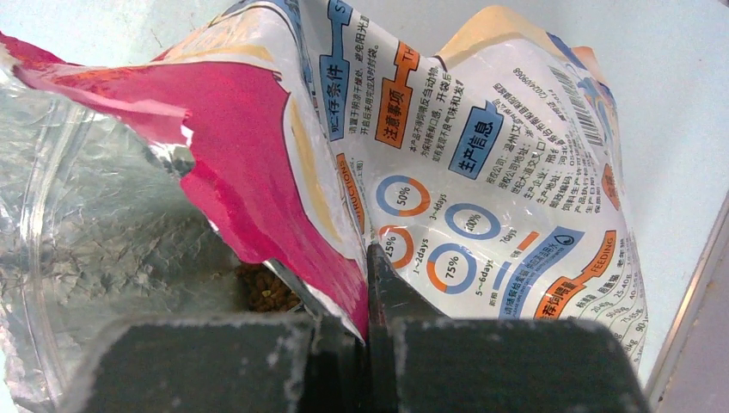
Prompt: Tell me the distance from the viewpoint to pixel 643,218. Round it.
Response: About 35 centimetres

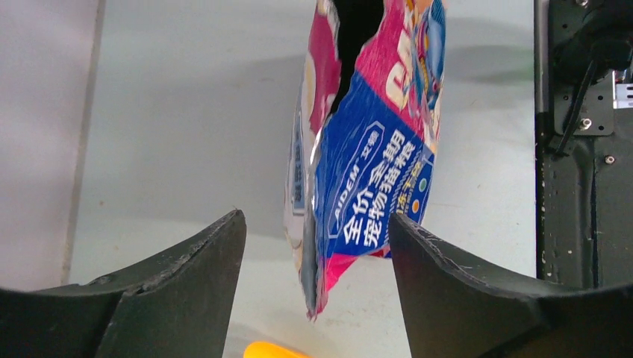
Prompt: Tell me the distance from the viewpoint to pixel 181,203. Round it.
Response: About 51 centimetres

